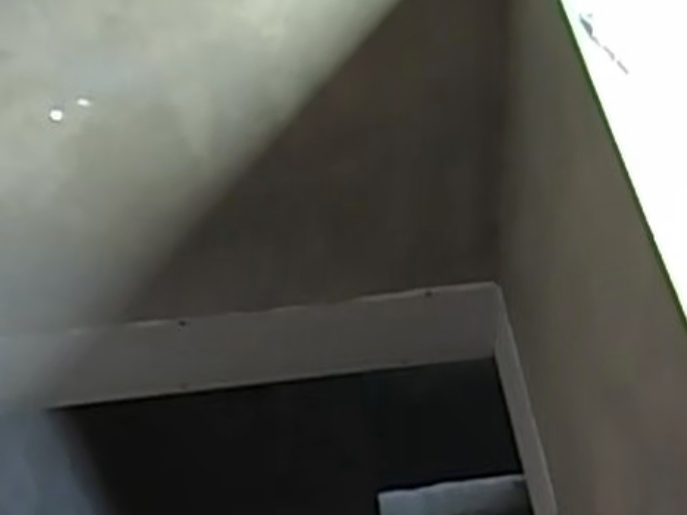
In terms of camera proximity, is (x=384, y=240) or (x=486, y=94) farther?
(x=384, y=240)

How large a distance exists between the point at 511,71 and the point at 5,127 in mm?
489

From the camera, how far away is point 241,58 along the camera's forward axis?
983 millimetres

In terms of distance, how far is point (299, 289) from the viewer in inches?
50.54

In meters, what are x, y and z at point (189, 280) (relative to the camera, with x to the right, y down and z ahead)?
(-0.177, 0.026, 1.256)

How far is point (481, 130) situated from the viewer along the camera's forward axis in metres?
1.12

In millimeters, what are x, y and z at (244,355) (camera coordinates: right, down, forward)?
(-123, 121, 1373)

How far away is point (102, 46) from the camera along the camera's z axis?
0.97 m

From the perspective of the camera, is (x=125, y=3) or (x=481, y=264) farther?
(x=481, y=264)

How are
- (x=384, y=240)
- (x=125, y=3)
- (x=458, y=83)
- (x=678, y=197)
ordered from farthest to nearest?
(x=384, y=240)
(x=458, y=83)
(x=125, y=3)
(x=678, y=197)

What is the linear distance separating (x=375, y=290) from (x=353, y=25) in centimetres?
41.1

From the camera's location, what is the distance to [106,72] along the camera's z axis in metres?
0.99

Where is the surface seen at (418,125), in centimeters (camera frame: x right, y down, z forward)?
(7.6, -13.4, 110.0)

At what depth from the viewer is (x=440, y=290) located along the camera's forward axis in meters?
1.31

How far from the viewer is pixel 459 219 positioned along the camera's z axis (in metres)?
1.23

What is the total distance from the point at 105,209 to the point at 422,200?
341mm

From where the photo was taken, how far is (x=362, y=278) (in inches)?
50.44

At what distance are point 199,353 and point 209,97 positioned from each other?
1.466ft

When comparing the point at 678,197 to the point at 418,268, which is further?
the point at 418,268

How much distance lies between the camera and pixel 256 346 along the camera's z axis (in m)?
1.36

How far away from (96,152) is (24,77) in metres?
0.11

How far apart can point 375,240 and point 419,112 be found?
0.658 feet

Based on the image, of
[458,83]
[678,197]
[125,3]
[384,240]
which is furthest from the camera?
[384,240]
